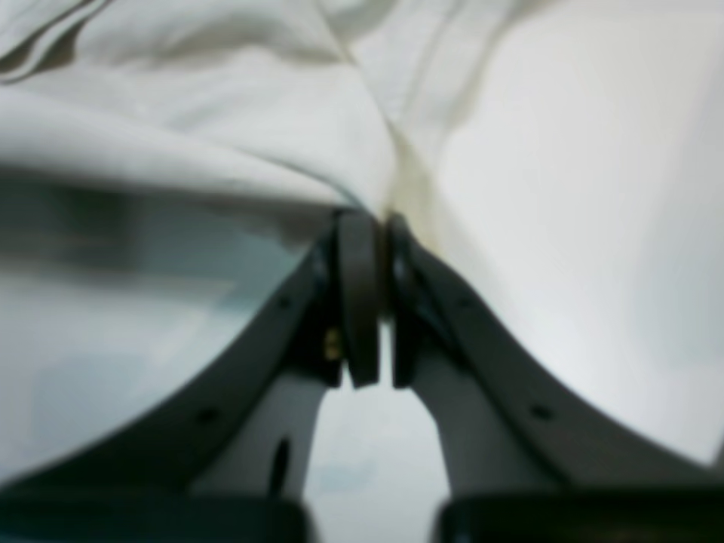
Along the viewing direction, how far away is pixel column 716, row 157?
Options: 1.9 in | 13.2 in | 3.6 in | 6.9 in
6.9 in

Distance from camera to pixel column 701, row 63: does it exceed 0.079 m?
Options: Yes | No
Yes

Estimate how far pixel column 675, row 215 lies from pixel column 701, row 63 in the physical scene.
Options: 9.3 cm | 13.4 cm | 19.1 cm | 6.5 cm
6.5 cm

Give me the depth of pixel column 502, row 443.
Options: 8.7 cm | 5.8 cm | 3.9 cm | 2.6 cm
5.8 cm

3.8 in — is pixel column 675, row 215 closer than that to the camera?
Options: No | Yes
No

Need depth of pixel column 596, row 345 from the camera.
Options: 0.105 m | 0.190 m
0.190 m

